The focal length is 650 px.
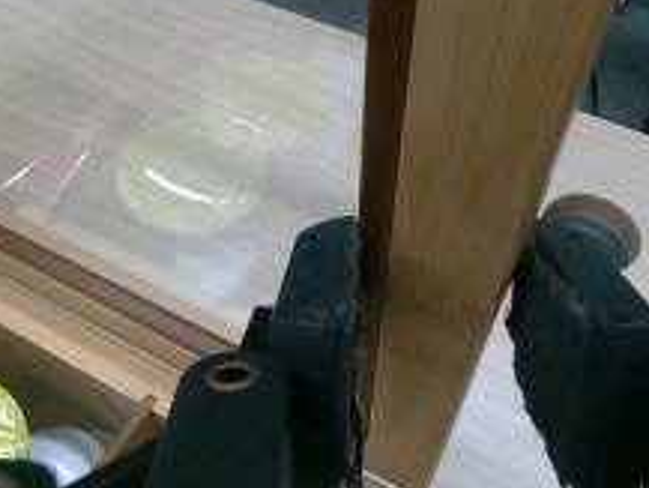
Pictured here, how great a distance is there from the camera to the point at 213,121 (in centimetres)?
36.3

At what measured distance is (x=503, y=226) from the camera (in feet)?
0.225

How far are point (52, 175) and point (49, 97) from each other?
62mm

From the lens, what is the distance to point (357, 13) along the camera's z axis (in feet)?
4.873

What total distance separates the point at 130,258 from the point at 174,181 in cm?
5.0

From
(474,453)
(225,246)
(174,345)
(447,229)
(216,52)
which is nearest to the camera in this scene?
(447,229)

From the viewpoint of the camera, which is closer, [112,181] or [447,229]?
[447,229]

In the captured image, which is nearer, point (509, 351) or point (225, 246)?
point (509, 351)

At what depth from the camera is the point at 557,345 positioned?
0.080 metres

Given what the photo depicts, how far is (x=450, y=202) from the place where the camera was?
6.8 cm

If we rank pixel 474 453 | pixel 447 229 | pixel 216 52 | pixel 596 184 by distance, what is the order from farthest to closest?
pixel 216 52 → pixel 596 184 → pixel 474 453 → pixel 447 229

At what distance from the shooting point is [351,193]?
0.332 meters

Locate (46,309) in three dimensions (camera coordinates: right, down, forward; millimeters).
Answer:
(-85, 20, 206)

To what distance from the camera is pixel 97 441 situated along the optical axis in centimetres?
21.6

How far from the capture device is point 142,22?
0.416 meters

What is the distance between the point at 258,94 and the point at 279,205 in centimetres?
8.5

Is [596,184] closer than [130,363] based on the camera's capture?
No

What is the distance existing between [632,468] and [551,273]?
2.6cm

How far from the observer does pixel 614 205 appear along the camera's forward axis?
325 millimetres

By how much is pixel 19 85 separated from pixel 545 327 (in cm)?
37.4

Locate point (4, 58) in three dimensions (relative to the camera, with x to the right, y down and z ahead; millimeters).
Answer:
(-188, -110, 396)

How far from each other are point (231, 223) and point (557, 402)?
25.2 centimetres

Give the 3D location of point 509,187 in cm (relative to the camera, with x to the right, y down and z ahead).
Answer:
(1.9, -0.6, 6.4)
